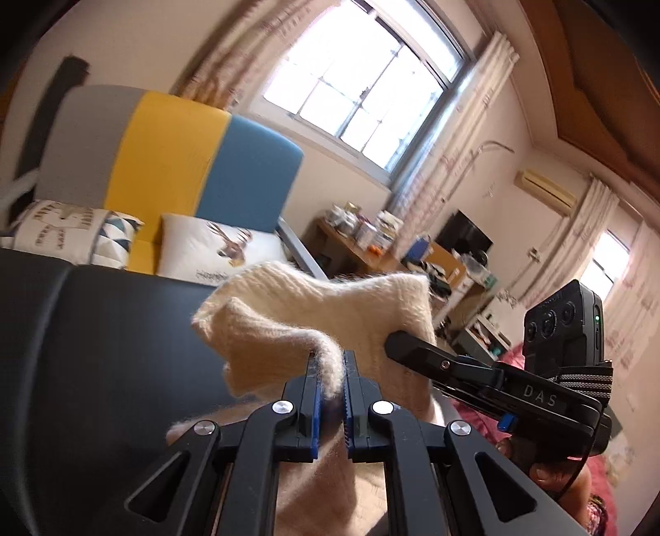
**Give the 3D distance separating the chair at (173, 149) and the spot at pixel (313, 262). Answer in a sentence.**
My estimate is 2.2 feet.

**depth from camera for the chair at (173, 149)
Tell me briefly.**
Approximately 2.1 feet.

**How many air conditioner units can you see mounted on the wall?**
One.

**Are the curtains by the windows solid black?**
No, they're pale with a pattern on them.

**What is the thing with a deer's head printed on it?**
It's a white cushion.

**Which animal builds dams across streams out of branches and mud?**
Beavers build dams from branches and mud.

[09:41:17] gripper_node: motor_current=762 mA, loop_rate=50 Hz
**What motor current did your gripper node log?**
The logged motor current was 762 mA.

